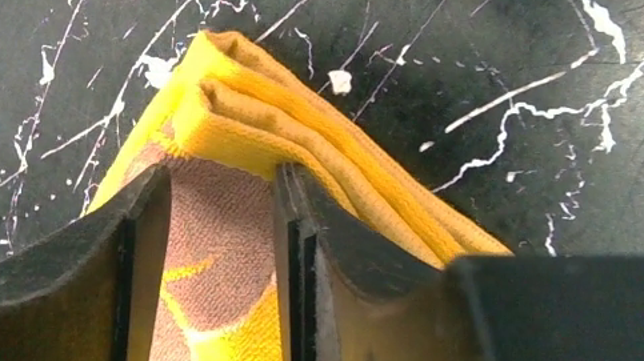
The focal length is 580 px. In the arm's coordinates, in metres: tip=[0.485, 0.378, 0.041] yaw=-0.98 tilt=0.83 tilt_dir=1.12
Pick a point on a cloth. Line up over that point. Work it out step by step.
Cloth: pixel (234, 119)
Spot straight below the gripper: (220, 175)
Error right in the picture ≈ 0.009 m
Error up in the picture ≈ 0.018 m
Picture right, in the arm's axes = (cos(yaw), sin(yaw)) = (cos(-0.98), sin(-0.98)) = (0.557, -0.830)
Picture up, in the arm's axes = (-sin(yaw), cos(yaw)) = (0.830, 0.557)
Move = error right × picture right + error up × picture up = 0.009 × (0.557, -0.830) + 0.018 × (0.830, 0.557) = (0.020, 0.003) m
Target = tip + move = (0.485, 0.378) + (0.020, 0.003) = (0.505, 0.381) m
Distance to move = √(0.020² + 0.003²) = 0.02022 m
Lined up already (within 0.02 m)? 0.02022 ≥ 0.02, so no
